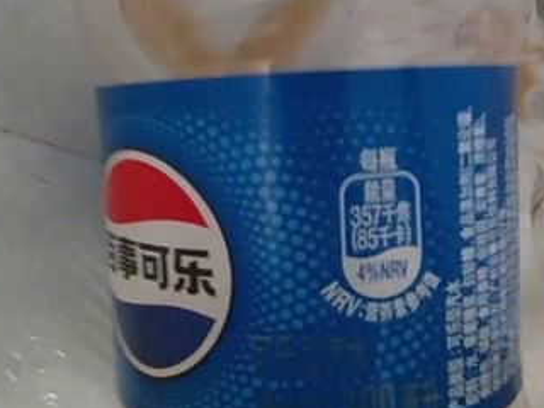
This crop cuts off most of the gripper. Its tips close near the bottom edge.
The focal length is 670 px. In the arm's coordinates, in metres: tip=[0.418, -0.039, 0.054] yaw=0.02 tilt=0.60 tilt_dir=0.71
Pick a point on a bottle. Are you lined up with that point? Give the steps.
Bottle: at (340, 368)
Spot straight below the gripper: (271, 401)
Gap right in the image ≈ -0.005 m, ignoring height (the point only appears right of the landing spot because of the viewpoint)
Gap up in the image ≈ 0.015 m
Image right, in the arm's axes = (cos(yaw), sin(yaw)) = (cos(0.02), sin(0.02)) = (1.000, 0.020)
Image up, in the arm's axes = (-sin(yaw), cos(yaw)) = (-0.020, 1.000)
Move = gap right × image right + gap up × image up = -0.005 × (1.000, 0.020) + 0.015 × (-0.020, 1.000) = (-0.005, 0.015) m
New position = tip + move = (0.418, -0.039) + (-0.005, 0.015) = (0.413, -0.024) m
Distance to move = √((-0.005)² + 0.015²) = 0.016 m
Lined up (within 0.02 m)? 0.016 < 0.02, so yes
